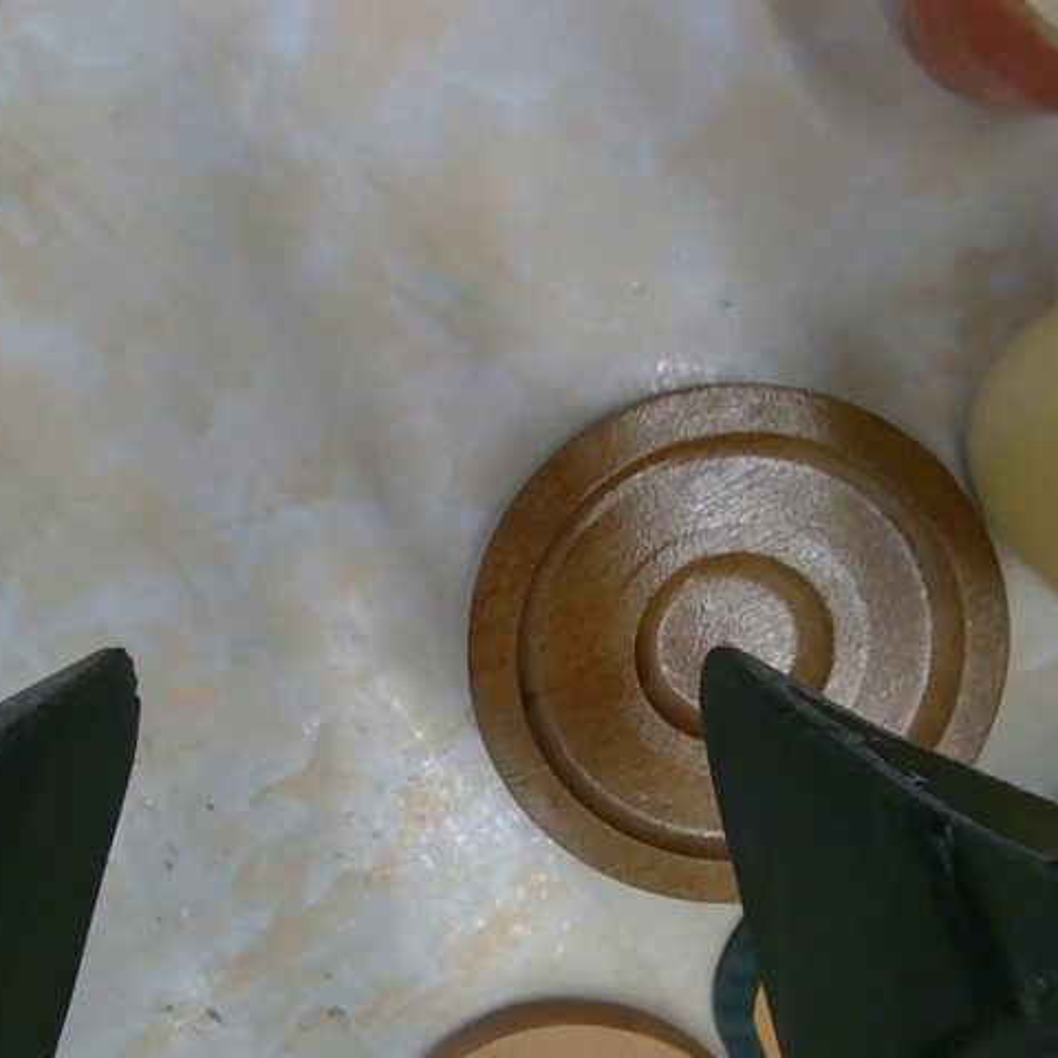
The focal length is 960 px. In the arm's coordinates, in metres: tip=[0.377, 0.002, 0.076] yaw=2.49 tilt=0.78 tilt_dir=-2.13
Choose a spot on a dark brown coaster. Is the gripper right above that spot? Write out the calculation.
Dark brown coaster: pixel (743, 519)
Where the gripper would land: (446, 605)
Error right in the image ≈ 0.062 m
Error up in the image ≈ 0.020 m
Image right, in the arm's axes = (cos(yaw), sin(yaw)) = (cos(2.49), sin(2.49)) = (-0.795, 0.606)
Image up, in the arm's axes = (-sin(yaw), cos(yaw)) = (-0.606, -0.795)
Move = error right × image right + error up × image up = 0.062 × (-0.795, 0.606) + 0.020 × (-0.606, -0.795) = (-0.061, 0.022) m
Goal = tip + move = (0.377, 0.002) + (-0.061, 0.022) = (0.316, 0.024) m
Length of the move = √((-0.061)² + 0.022²) = 0.065 m
Lined up (within 0.02 m)? 0.065 ≥ 0.02, so no
